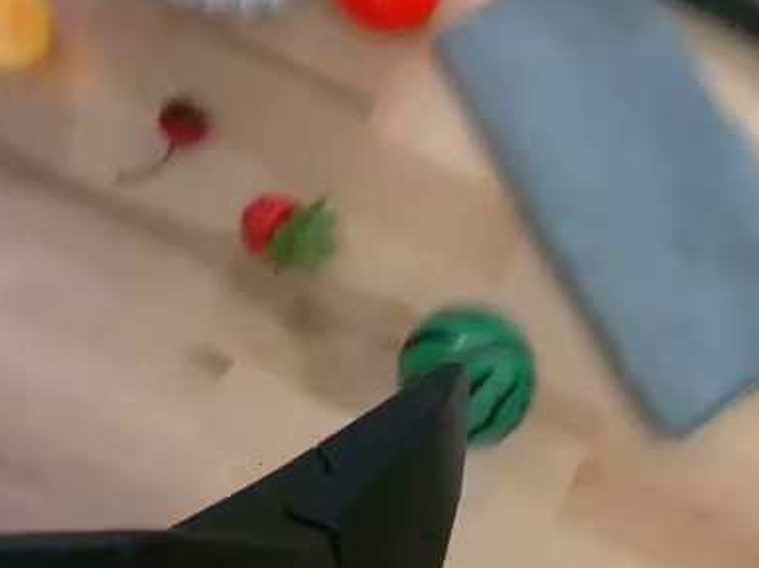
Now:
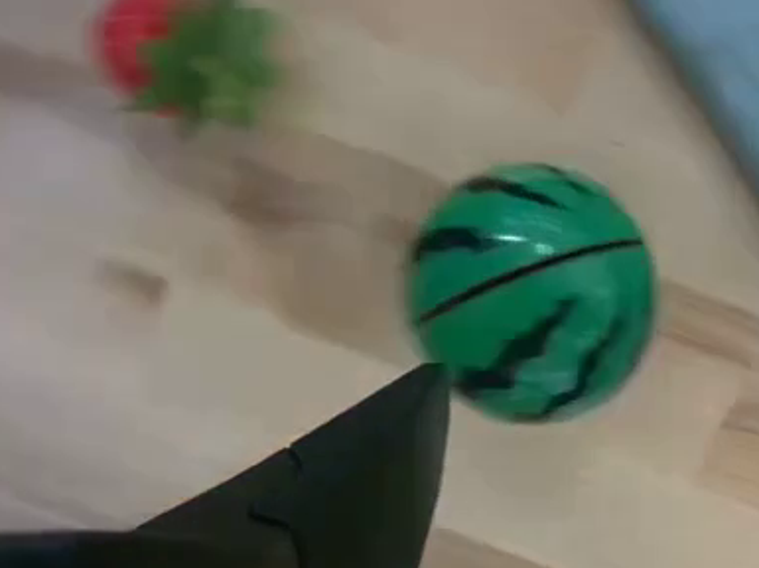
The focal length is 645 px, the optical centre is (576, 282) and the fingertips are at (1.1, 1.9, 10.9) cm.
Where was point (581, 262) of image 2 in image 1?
[498, 351]
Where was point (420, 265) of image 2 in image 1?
[414, 351]
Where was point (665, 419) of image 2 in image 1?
[537, 471]
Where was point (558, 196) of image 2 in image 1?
[489, 320]
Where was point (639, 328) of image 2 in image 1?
[524, 394]
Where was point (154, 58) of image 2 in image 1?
[278, 232]
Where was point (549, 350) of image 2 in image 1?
[475, 400]
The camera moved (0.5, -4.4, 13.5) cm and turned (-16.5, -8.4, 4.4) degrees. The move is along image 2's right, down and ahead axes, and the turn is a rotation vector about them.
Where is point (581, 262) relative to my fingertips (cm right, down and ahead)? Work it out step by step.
Same point in image 1: (498, 351)
Lens distortion: small
Without the rotation = (498, 351) rotated by (16.5, 8.4, -4.4) degrees = (592, 166)
Disparity in y = 166 − 262 = -96 px
Pixels from centre = 166 − 282 = -116 px
Depth = (focal length × move down − pixels from centre × move ahead) ÷ disparity = (645 × (-4.4) − (-116) × 13.5) ÷ (-96) = (-2838 − (-1566)) ÷ (-96) = -1272 ÷ (-96) = 13.2 cm
Right of the camera = (x − centre x) × depth ÷ focal length = (581 − 576) × 13.2 ÷ 645 = 0.1 cm
Down from the camera = (y − centre y) × depth ÷ focal length = (262 − 282) × 13.2 ÷ 645 = -0.4 cm
From the fingertips = (right, down, depth) − fingertips = (0.1, -0.4, 13.2) − (1.1, 1.9, 10.9) = (-1.0, -2.3, 2.3) cm
Would the fingertips close on that exact spot? no
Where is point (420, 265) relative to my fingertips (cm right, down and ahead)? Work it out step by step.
Same point in image 1: (414, 351)
Lens distortion: small
Without the rotation = (414, 351) rotated by (16.5, 8.4, -4.4) degrees = (510, 173)
Disparity in y = 173 − 265 = -92 px
Pixels from centre = 173 − 282 = -109 px
Depth = (focal length × move down − pixels from centre × move ahead) ÷ disparity = (645 × (-4.4) − (-109) × 13.5) ÷ (-92) = (-2838 − (-1471.5)) ÷ (-92) = -1366.5 ÷ (-92) = 14.9 cm
Right of the camera = (x − centre x) × depth ÷ focal length = (420 − 576) × 14.9 ÷ 645 = -3.6 cm
Down from the camera = (y − centre y) × depth ÷ focal length = (265 − 282) × 14.9 ÷ 645 = -0.4 cm
From the fingertips = (right, down, depth) − fingertips = (-3.6, -0.4, 14.9) − (1.1, 1.9, 10.9) = (-4.7, -2.3, 4.0) cm
Would the fingertips close on that exact spot? no
